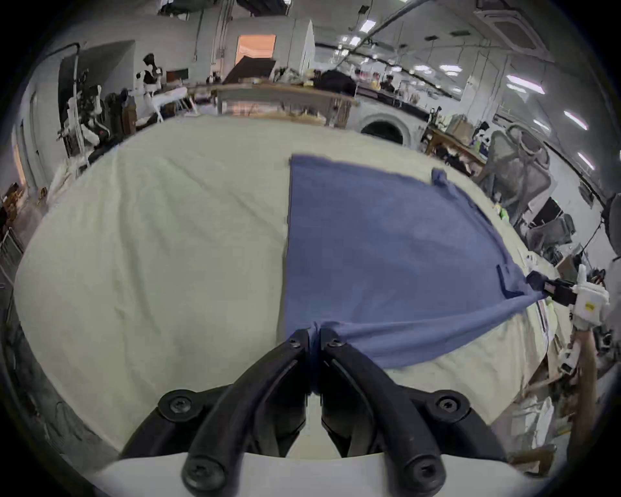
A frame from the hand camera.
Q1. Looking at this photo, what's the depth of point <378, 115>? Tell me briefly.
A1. About 976 millimeters from the camera.

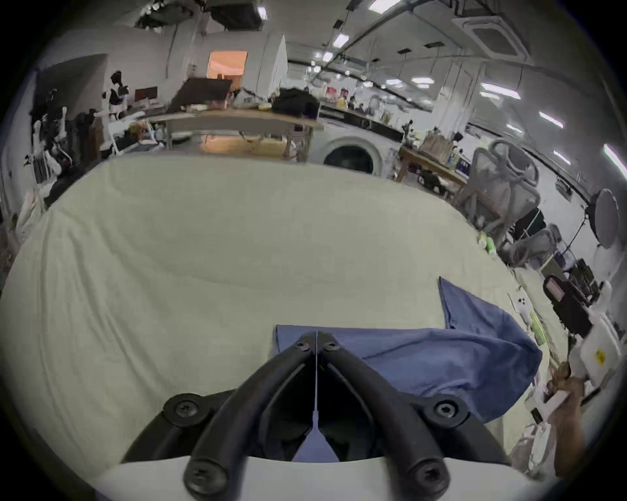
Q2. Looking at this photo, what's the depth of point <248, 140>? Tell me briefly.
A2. About 1229 millimeters from the camera.

